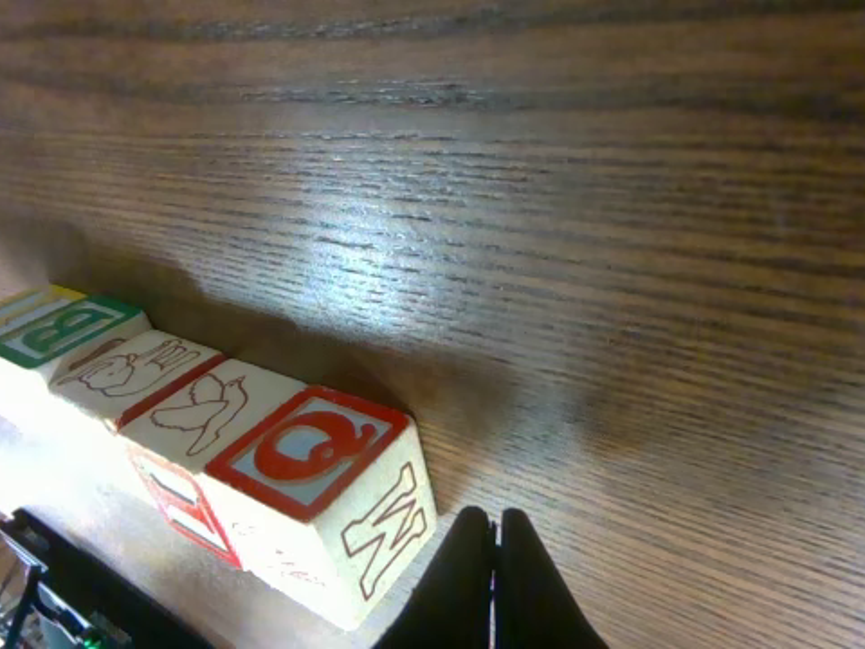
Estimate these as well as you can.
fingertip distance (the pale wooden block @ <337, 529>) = 0.026 m
